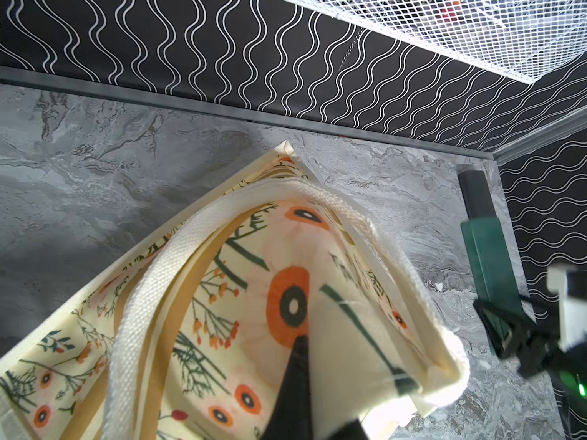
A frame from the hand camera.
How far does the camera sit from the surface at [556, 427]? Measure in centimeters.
53.6 cm
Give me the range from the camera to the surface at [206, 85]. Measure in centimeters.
46.2 cm
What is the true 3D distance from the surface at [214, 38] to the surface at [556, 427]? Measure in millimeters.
992 mm
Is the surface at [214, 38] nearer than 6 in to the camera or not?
no
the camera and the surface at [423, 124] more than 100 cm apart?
no
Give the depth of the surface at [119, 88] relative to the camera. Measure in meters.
0.443 m
